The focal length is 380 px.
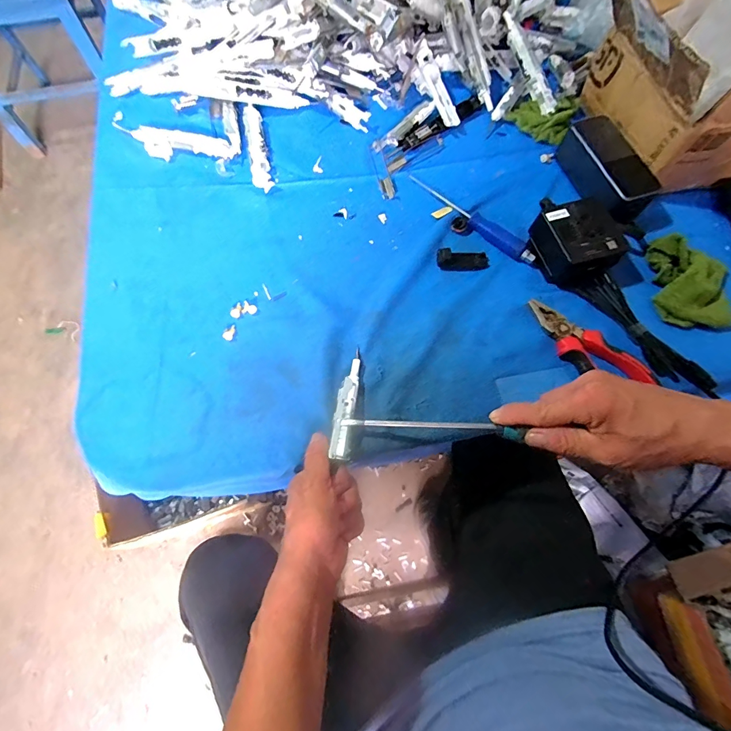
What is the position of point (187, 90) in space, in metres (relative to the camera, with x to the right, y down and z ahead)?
(-0.250, -0.387, 0.538)

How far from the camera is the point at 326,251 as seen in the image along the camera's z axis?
1.503 feet

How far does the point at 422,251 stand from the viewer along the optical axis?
45.5 cm

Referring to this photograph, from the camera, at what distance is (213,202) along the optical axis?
485 mm

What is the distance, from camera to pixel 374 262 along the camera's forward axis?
1.471 ft

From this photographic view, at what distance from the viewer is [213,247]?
46.0cm

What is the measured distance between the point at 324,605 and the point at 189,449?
0.190m

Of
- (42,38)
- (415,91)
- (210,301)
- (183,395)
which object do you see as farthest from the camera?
(42,38)

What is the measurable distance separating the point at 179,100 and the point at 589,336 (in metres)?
0.619

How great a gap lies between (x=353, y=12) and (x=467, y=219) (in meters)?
0.309

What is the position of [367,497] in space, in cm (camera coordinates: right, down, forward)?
(0.5, 32.6, 94.9)

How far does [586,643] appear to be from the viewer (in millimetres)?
367

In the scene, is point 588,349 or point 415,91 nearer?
point 588,349

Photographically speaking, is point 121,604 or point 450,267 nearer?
point 450,267

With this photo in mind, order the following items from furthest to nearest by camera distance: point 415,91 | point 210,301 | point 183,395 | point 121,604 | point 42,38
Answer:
point 42,38
point 121,604
point 415,91
point 210,301
point 183,395

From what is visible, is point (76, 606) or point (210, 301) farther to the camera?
point (76, 606)

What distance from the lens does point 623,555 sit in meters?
0.890

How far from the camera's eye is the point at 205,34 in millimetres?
533

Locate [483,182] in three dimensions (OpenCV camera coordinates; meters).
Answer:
(0.150, -0.233, 0.488)

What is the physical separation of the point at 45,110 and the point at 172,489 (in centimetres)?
175.8

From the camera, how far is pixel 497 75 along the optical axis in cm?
55.0

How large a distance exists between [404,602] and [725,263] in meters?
0.854

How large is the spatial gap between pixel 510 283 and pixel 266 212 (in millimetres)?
309
